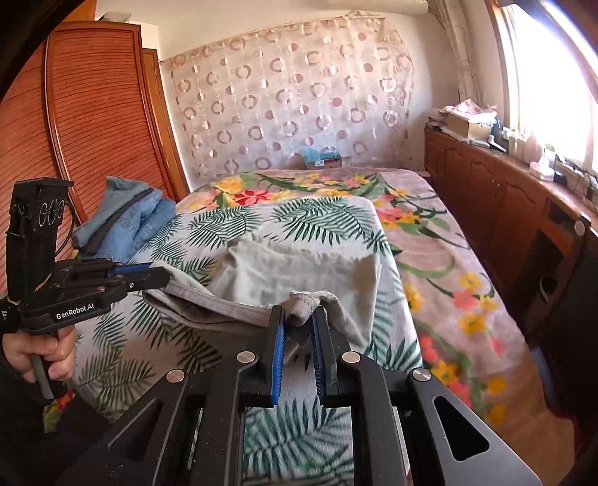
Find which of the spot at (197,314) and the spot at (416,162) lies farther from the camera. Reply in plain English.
Between the spot at (197,314) and the spot at (416,162), the object deeper in the scene is the spot at (416,162).
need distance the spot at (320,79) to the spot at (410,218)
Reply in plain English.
The distance separating the spot at (320,79) and the spot at (410,218) is roughly 59.6 inches.
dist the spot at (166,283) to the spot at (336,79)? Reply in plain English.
The actual distance between the spot at (166,283) and the spot at (336,79) is close to 80.6 inches.
